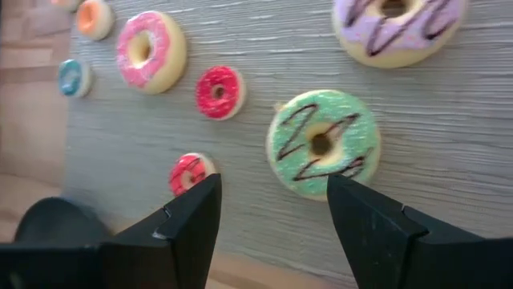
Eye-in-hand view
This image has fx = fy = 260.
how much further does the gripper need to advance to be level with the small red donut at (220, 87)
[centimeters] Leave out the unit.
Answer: 15.3
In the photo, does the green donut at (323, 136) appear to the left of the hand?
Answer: No
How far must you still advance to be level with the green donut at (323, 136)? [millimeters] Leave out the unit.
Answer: 102
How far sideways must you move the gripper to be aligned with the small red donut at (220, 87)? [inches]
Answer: left: 1.8
